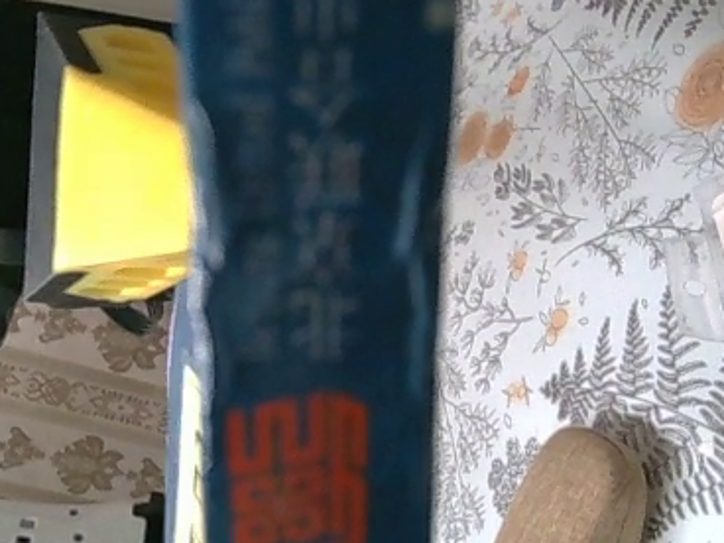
[request] Point (105, 482) farther than point (597, 187) by, in centimetres? Write numbers in words.
[reply] Thirty-six centimetres.
[request] Estimate how far from the lens point (327, 181) is. [centimetres] Write numbers in words.
[reply] Four centimetres.
[request] Is point (551, 207) nearer than 19 centimetres to the camera or not? Reply YES or NO.
[reply] NO.
[request] is the camera less than 30 centimetres away from point (516, 221)
Reply YES or NO.
[reply] NO.
